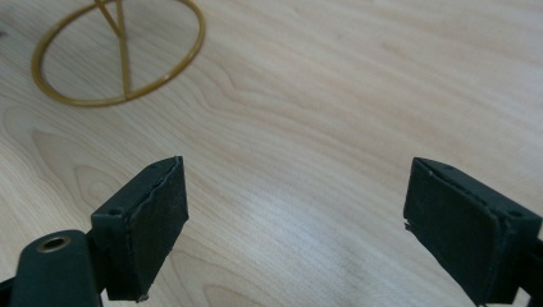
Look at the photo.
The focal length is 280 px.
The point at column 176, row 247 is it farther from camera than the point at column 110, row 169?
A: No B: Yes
A
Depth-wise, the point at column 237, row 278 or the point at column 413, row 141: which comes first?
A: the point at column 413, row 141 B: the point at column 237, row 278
B
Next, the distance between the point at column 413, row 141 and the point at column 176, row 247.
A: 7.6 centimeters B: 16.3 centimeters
B
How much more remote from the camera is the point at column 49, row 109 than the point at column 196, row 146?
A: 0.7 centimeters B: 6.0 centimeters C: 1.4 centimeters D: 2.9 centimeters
D
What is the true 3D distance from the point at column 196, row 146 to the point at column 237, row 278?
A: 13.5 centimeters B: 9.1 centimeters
B
